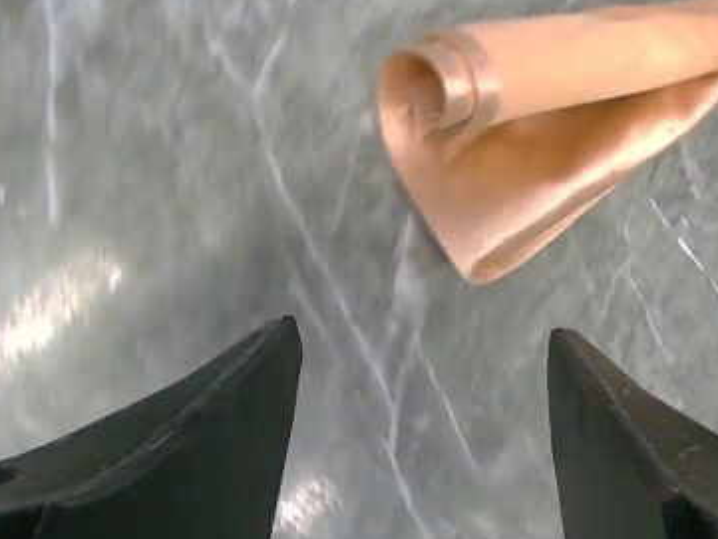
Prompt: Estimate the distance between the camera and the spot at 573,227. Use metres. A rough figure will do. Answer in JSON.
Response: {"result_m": 0.33}

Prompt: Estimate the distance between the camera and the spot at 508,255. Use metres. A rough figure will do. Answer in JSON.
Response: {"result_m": 0.31}

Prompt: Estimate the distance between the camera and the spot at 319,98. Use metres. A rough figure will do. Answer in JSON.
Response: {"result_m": 0.31}

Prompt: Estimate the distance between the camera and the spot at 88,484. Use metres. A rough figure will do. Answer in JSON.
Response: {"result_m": 0.08}

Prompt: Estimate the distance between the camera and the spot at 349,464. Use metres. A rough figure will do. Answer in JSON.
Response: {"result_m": 0.31}

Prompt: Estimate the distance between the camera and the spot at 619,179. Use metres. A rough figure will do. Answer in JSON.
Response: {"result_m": 0.32}

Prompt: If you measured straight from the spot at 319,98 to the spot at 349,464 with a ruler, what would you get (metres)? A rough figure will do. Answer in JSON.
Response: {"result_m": 0.14}

